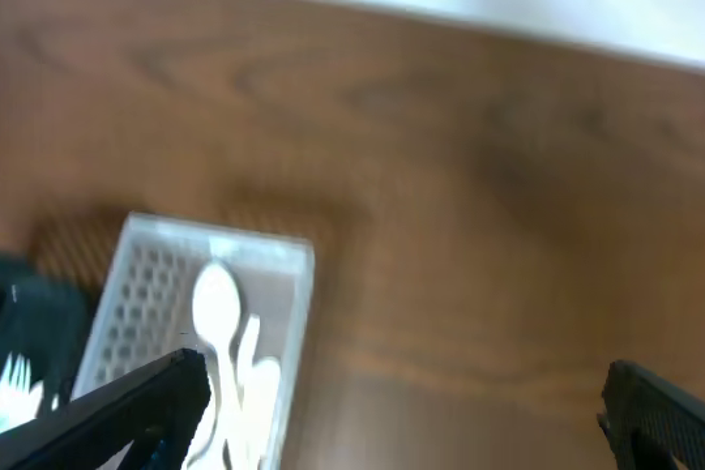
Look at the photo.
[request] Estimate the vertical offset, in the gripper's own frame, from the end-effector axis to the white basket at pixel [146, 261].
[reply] For the arm to point straight at the white basket at pixel [146, 261], its up/down shift in the gripper's own frame is 6.9cm down.
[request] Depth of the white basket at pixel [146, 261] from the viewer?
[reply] Looking through the camera, the white basket at pixel [146, 261] is about 29.3cm away.
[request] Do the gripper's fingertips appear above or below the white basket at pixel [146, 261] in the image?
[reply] In the image, the gripper's fingertips are below the white basket at pixel [146, 261].
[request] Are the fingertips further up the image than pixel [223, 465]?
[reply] Yes.
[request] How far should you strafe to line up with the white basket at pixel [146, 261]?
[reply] Taken left-right from the claw, the white basket at pixel [146, 261] is located 17.9cm to the left.
